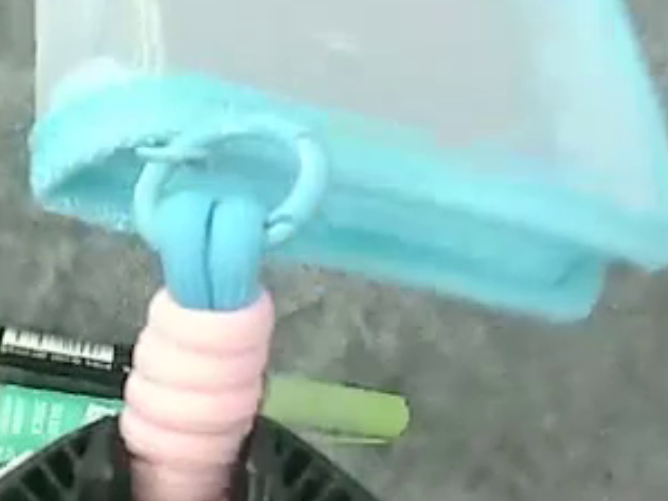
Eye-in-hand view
- Looking at this photo, is the spot at (1, 65) farther from the camera than the spot at (63, 446)?
- Yes.
- please estimate depth for the spot at (25, 70)
A rough figure will do. Write numbers in words.
- Twenty-six centimetres.
- I want to know how far the spot at (412, 327) is from the camera. A rough figure will do. Write numbers in words.
- Twenty-nine centimetres.
- Between the spot at (79, 464) and the spot at (561, 332), which is further from where the shot was taken?
- The spot at (561, 332).
- Estimate how far from the lens the spot at (170, 329) is. A rough figure will do. Write numbers in words.
- Thirteen centimetres.
- Kindly provide the distance between the spot at (25, 70) and the spot at (63, 446). A rough figure will do. Write numbers in words.
- Seventeen centimetres.
- What's the spatial distance between the spot at (1, 65) and the spot at (561, 332)? A rough figure will do. Write numbers in words.
- Seventeen centimetres.
